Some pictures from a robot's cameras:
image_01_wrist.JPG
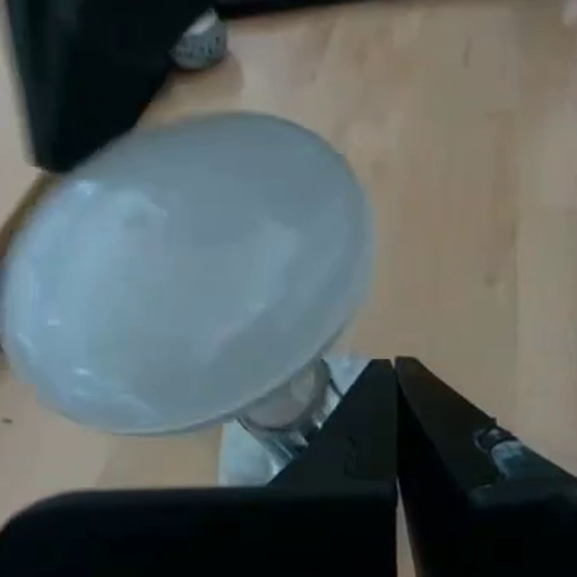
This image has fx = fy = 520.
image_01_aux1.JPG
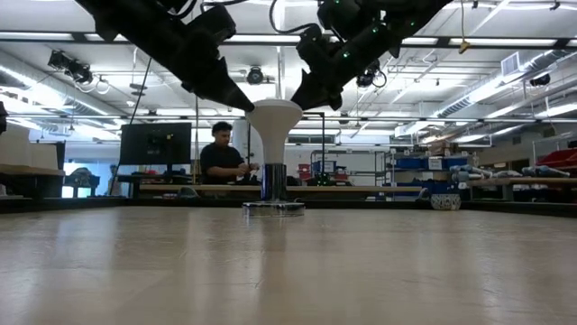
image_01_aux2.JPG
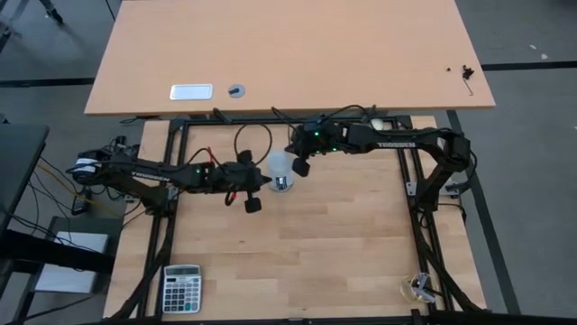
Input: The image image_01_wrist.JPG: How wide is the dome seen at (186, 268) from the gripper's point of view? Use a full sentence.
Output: The estimated width of the dome seen at (186, 268) is 9.4 centimeters.
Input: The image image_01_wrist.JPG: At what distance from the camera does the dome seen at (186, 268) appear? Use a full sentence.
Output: The distance between the lens and the dome seen at (186, 268) is 12.7 centimeters.
